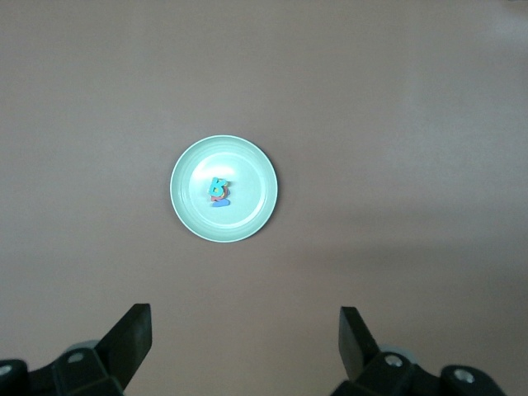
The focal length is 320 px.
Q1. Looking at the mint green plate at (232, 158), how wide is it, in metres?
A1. Roughly 0.200 m

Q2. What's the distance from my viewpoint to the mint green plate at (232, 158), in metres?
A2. Roughly 0.612 m

